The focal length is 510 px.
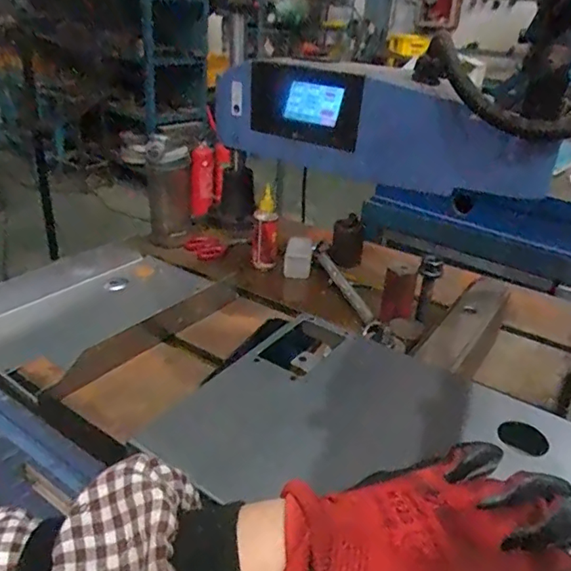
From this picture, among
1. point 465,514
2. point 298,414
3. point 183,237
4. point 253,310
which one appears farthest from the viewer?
point 183,237

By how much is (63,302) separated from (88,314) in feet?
0.127

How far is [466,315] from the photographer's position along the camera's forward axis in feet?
1.895

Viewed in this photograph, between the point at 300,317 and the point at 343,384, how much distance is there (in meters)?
0.097

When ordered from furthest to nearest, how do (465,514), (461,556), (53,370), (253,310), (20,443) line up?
(253,310) → (20,443) → (53,370) → (465,514) → (461,556)

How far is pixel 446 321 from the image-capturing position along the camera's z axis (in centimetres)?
56.9

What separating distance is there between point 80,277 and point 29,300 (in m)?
0.081

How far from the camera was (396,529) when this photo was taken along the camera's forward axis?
235 mm

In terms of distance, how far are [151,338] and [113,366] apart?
0.060m

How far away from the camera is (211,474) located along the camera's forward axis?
12.00 inches

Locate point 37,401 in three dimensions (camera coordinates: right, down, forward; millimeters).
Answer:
(-256, 119, 528)

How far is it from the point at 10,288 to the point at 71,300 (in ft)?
0.263

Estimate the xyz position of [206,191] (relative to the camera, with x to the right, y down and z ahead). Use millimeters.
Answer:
(-155, -183, 1005)

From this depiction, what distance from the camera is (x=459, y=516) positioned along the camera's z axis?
0.828 feet

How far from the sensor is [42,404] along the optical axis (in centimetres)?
52.9

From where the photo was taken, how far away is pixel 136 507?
230mm

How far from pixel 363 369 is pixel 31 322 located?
1.623ft

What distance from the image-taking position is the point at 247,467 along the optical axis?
0.315m

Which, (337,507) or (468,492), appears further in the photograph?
(468,492)

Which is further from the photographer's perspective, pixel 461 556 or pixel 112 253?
pixel 112 253

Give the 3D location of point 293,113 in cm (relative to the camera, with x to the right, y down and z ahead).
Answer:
(1.3, -27.3, 81.1)

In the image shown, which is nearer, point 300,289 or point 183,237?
point 300,289

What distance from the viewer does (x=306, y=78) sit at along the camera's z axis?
81.4 cm
